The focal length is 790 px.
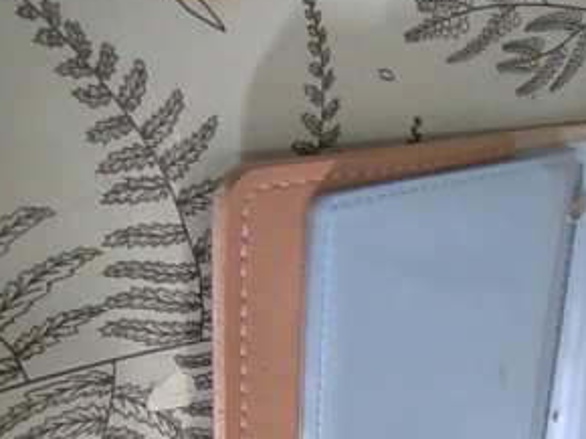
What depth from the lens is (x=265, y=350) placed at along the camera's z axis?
11.3 cm

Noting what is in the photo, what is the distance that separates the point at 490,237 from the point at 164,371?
0.188 ft

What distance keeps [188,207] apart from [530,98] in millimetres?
71

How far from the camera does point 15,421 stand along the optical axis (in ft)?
0.329

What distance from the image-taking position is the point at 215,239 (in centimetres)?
10.6

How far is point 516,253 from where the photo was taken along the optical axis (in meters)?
0.136

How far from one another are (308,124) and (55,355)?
47mm

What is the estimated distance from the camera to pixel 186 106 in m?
0.104

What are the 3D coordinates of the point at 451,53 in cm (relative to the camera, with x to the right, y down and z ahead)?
(2.6, -2.7, 12.9)

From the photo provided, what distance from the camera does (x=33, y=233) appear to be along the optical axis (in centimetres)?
9.7

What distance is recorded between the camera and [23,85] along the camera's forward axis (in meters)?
0.092

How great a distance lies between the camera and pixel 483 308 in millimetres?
134

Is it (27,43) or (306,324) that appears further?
(306,324)

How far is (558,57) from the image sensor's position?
145 mm

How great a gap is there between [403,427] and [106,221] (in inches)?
2.41

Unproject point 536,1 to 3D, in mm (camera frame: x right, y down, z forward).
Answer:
(43, -38, 138)

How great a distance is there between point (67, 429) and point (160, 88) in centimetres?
4.7

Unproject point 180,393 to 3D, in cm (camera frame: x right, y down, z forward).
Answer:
(-1.6, 2.5, 11.4)
